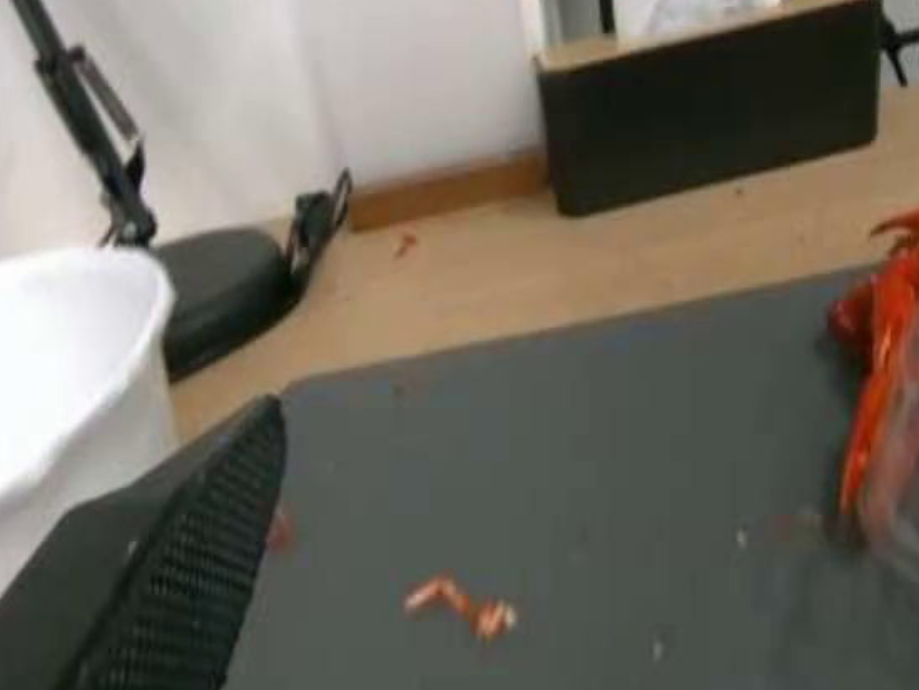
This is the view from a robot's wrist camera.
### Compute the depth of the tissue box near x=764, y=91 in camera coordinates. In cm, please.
approximately 53.9 cm

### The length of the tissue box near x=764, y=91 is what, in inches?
approximately 8.9 in

